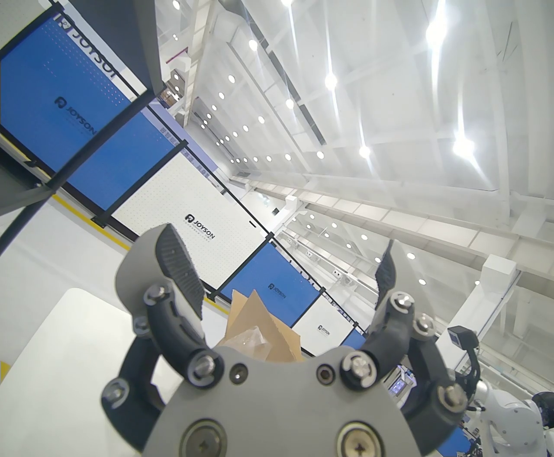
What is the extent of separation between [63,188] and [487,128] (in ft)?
27.837

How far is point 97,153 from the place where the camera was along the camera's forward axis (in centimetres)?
182.5

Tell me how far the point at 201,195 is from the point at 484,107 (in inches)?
277.43

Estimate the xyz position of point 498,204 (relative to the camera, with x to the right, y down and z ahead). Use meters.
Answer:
(6.940, -0.772, 6.212)

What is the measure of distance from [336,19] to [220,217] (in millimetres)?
7106

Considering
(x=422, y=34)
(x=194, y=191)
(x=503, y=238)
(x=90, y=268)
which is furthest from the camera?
(x=503, y=238)

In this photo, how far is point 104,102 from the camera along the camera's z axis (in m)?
1.731

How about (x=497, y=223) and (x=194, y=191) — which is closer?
(x=194, y=191)

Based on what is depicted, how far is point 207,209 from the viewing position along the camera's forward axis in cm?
238.5

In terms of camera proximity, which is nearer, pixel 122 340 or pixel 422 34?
pixel 122 340

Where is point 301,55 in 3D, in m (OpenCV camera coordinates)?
(0.653, -6.317, 7.307)

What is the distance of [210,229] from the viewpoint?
96.74 inches

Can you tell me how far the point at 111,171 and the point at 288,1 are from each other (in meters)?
7.940

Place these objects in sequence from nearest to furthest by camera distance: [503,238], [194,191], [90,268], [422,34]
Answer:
1. [90,268]
2. [194,191]
3. [422,34]
4. [503,238]

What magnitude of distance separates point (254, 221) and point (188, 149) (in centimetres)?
110.6

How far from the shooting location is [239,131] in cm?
1299.6

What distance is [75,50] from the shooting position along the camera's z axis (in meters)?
1.524

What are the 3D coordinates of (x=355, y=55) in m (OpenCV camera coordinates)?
(2.195, -5.284, 6.056)

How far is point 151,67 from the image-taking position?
0.327 metres

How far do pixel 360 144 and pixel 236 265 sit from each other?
7892mm

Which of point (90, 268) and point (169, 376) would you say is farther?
point (90, 268)

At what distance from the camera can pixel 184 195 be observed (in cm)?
224.6

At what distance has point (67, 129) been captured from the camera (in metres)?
1.666
